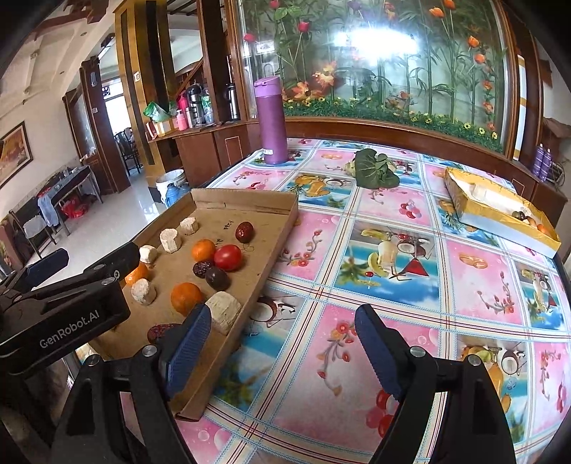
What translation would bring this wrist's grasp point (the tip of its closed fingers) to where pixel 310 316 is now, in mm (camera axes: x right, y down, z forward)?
(26, 30, 73)

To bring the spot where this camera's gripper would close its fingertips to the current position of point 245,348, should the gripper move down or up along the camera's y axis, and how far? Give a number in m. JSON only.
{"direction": "down", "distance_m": 0.056}

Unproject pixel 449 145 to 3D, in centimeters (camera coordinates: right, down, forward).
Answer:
(95.7, -57.7, 87.9)

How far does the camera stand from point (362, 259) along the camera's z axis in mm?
251

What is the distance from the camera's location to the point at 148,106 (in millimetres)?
1333

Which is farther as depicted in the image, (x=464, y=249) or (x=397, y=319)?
(x=464, y=249)

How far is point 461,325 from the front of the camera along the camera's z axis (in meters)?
0.161

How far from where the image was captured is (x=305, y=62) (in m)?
0.982

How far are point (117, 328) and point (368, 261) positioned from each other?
315 millimetres

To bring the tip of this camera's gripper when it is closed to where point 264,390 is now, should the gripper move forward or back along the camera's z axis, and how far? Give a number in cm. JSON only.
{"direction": "forward", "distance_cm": 2.0}

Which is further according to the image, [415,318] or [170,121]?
[170,121]

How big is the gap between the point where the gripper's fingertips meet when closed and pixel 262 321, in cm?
8.4

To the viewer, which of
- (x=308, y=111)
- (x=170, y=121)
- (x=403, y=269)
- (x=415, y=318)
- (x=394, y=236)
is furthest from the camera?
(x=170, y=121)

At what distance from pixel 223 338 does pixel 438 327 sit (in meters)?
0.211

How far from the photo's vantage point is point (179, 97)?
59.36 inches

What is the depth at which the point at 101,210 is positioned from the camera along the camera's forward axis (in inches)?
95.78

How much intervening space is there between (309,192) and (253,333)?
0.273 metres

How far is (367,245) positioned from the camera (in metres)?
0.267

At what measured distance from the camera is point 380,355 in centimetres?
7.8

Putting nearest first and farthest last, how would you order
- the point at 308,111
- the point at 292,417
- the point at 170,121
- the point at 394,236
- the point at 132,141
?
the point at 292,417, the point at 394,236, the point at 308,111, the point at 170,121, the point at 132,141

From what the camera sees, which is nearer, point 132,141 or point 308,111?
point 308,111

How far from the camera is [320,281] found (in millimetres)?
233

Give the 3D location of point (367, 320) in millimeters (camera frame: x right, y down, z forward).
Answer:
(42, 37, 99)

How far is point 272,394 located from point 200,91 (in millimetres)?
1977

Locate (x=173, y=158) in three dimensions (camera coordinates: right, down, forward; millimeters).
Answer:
(-1082, -881, 1874)

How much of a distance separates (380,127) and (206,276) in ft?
4.079

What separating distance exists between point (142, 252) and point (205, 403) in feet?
0.723
